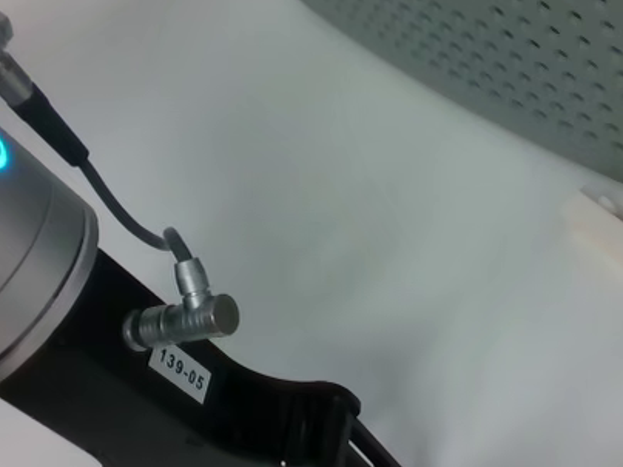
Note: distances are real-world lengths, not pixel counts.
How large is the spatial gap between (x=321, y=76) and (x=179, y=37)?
103 mm

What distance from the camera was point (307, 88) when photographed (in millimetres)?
433

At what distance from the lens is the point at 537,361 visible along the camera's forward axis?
31.7cm

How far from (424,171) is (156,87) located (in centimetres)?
17.4

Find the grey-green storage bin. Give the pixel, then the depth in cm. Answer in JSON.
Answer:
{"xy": [574, 16], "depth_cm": 25.4}

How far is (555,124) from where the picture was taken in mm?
316

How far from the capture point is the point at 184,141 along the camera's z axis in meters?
0.456

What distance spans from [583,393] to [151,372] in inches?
5.96

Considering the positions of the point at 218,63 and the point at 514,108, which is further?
the point at 218,63

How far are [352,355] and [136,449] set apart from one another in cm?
12.9

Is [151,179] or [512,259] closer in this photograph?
[512,259]

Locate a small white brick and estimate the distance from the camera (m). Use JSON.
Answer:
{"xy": [612, 231], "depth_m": 0.314}

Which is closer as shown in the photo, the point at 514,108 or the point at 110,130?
the point at 514,108

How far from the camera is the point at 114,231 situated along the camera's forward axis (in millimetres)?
450

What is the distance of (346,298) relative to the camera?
0.367 m

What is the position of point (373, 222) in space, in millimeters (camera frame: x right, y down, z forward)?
(25, -4, 379)

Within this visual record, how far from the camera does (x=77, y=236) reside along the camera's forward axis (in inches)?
8.30

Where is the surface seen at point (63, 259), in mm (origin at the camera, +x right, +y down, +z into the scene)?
(-54, 6, 206)

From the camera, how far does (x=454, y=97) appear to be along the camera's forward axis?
0.370 m
